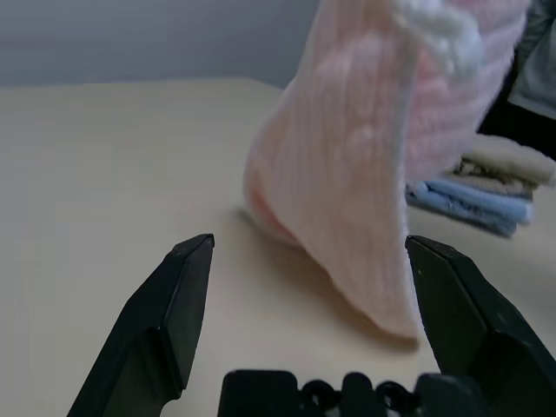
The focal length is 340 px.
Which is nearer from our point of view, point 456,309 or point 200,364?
point 456,309

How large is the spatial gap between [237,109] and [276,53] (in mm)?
441

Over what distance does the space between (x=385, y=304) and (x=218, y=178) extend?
306mm

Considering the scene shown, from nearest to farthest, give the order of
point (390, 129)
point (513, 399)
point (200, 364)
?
point (513, 399)
point (390, 129)
point (200, 364)

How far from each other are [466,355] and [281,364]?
173 millimetres

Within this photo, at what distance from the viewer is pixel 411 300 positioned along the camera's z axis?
20.7 centimetres

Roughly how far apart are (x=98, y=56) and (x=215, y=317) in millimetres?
791

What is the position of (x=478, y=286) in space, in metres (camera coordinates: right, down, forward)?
(0.050, 0.019, 0.085)

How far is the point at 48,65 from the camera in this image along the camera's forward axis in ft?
2.45

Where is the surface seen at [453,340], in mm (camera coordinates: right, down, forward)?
(44, 33, 86)

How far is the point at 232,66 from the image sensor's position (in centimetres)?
102.8

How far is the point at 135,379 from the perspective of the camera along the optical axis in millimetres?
68

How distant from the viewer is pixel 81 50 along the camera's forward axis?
772mm

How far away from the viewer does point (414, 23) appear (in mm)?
133

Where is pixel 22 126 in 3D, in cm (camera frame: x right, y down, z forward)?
(-41.3, -13.7, 54.8)

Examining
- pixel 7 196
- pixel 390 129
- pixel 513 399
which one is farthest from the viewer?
pixel 7 196

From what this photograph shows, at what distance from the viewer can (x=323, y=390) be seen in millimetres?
61

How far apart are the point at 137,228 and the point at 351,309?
222mm

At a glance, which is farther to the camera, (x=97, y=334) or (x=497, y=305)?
(x=97, y=334)

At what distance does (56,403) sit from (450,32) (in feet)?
0.88

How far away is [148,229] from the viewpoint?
348 millimetres

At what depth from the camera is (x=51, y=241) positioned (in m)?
0.32
